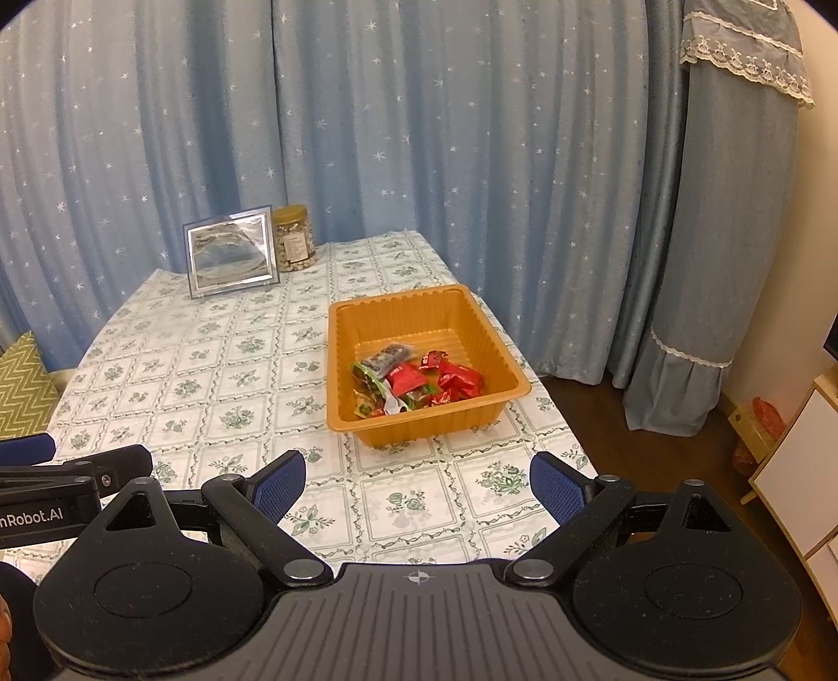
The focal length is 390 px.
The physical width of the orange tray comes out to 21.3 cm.
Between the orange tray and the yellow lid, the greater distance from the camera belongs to the yellow lid.
